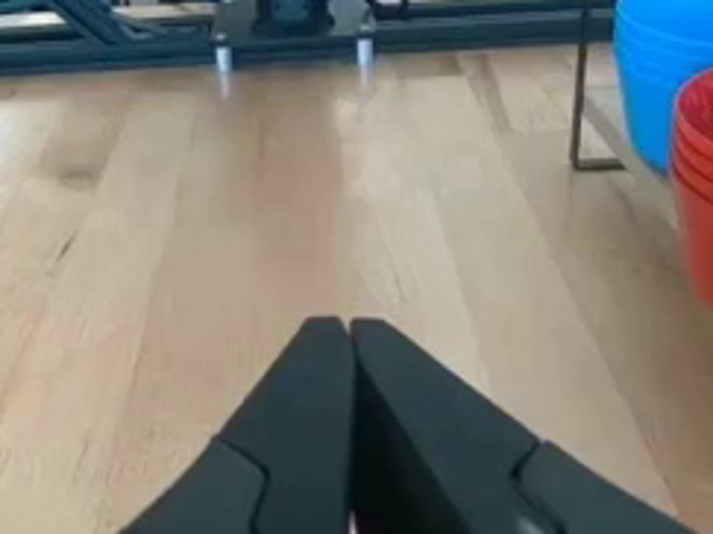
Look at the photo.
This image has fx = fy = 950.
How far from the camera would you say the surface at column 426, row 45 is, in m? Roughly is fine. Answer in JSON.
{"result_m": 0.72}
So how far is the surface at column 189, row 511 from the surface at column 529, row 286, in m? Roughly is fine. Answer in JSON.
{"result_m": 0.39}
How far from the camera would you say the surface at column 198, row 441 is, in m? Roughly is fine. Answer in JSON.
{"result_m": 0.35}
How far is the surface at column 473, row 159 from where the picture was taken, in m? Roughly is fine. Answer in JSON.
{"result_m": 0.56}
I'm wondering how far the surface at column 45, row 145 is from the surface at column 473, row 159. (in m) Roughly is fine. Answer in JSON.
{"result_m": 0.27}
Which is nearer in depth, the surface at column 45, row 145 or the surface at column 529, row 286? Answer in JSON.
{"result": "surface at column 529, row 286"}
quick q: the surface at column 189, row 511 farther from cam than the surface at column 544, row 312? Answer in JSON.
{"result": false}
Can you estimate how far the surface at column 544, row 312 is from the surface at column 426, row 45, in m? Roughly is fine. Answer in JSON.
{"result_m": 0.36}
